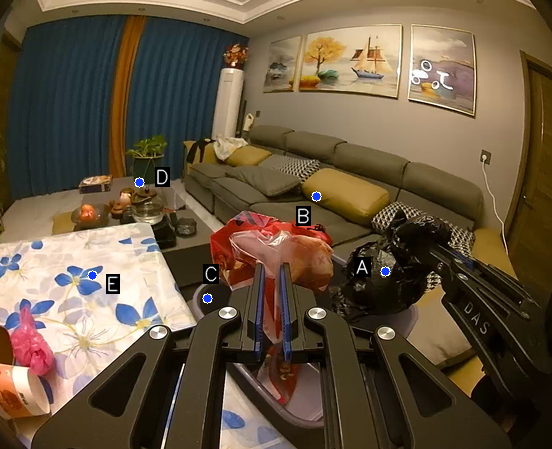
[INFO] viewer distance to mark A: 0.16 metres
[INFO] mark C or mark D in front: Mark C
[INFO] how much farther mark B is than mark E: 1.39 metres
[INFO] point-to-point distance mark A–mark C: 0.22 metres
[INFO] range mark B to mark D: 1.22 metres
